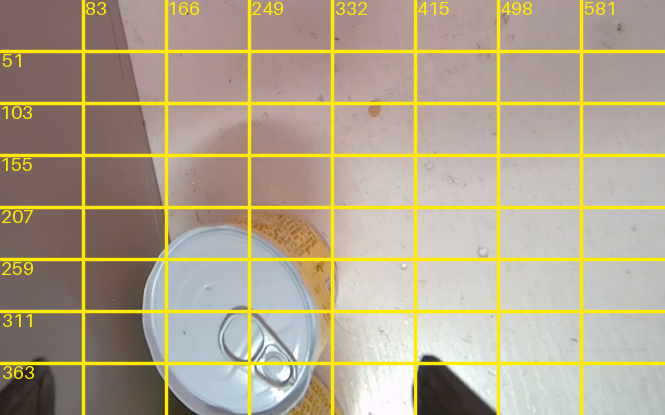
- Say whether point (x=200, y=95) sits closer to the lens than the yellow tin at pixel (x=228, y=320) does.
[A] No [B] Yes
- [A]
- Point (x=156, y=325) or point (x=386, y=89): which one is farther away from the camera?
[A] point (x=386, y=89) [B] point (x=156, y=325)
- [A]
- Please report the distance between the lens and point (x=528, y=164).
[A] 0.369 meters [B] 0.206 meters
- [B]
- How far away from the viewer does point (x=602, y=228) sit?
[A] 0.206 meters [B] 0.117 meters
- [A]
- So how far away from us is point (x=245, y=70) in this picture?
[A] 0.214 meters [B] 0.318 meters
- [A]
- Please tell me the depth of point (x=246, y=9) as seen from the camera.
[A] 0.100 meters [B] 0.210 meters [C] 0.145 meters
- [B]
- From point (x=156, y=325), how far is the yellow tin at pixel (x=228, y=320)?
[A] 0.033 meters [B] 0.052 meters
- [A]
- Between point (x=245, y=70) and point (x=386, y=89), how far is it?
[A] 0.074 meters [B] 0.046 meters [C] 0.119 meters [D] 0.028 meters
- [A]
